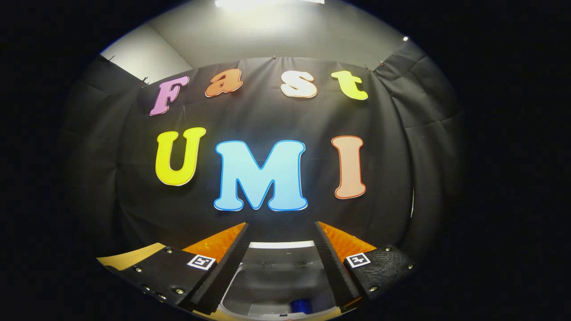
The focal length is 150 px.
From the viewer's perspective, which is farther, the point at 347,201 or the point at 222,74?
the point at 222,74

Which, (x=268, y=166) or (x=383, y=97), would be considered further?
(x=383, y=97)

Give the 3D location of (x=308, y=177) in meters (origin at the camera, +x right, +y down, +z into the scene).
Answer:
(0.097, 0.056, 0.521)

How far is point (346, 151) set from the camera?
54.8 centimetres

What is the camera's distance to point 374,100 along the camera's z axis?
0.601 metres

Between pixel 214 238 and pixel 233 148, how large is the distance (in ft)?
1.540

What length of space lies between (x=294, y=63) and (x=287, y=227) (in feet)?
3.177

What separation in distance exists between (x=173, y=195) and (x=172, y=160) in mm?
178

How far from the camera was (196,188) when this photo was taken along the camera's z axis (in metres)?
0.495

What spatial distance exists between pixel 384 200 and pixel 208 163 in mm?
792

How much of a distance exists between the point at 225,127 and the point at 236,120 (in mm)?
61

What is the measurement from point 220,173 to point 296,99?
0.490 meters

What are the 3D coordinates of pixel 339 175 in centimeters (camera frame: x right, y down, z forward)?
(22.8, 5.4, 53.3)

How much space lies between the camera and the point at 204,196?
493 mm

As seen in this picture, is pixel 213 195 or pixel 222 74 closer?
pixel 213 195

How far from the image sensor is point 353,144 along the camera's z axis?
554mm

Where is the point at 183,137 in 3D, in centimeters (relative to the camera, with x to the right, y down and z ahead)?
(-45.4, -13.5, 52.9)

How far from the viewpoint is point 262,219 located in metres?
0.489

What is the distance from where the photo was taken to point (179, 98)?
554mm

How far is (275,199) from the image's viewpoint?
49.7cm

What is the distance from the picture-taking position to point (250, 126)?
556 millimetres
